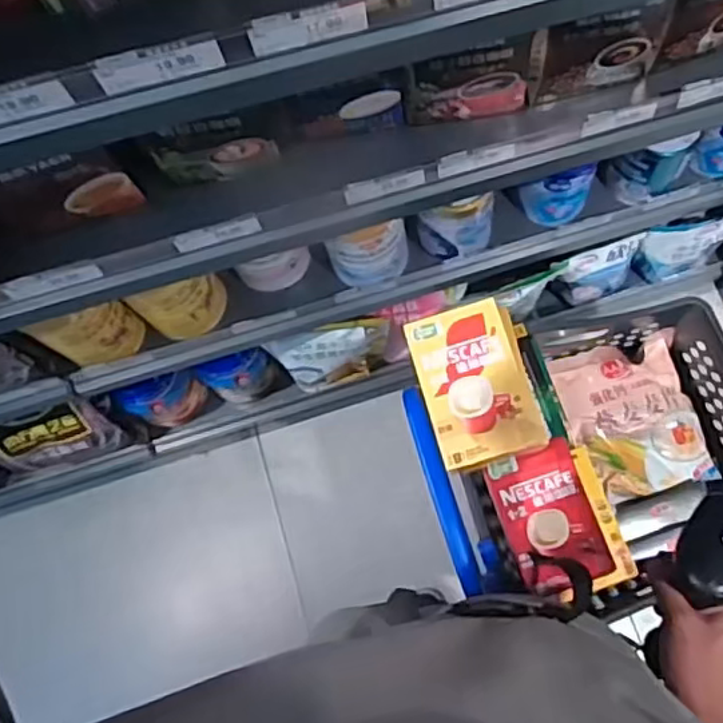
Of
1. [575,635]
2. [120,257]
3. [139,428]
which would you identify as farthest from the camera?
[139,428]

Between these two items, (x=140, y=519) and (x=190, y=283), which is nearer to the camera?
(x=190, y=283)

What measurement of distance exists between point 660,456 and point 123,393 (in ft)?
2.99

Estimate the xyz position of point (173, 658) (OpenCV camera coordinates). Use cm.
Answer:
(-35.4, 57.2, 155.1)

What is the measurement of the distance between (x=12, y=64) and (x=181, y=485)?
1.02 meters

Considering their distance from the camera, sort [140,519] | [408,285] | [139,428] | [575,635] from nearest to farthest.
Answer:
[575,635] < [408,285] < [139,428] < [140,519]

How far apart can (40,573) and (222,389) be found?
0.52m

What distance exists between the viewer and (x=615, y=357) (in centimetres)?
119.2

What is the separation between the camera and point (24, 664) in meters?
1.53

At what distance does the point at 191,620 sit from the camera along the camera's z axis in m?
1.56

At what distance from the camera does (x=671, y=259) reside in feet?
4.47

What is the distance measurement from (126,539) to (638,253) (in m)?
1.15

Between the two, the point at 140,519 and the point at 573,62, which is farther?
the point at 140,519

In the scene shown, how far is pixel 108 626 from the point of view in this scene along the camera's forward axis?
1.57m

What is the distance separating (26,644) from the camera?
1.55m

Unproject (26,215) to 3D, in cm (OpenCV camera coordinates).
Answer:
(-36.9, -16.6, 89.1)

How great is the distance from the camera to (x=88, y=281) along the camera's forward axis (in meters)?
0.94

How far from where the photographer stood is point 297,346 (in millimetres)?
1314

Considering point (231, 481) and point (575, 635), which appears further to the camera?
point (231, 481)

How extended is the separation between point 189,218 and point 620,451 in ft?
2.32

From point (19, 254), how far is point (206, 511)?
0.79m

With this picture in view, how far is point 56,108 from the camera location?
2.124 feet

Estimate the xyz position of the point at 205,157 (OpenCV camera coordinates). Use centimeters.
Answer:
(-17.8, -24.2, 90.2)
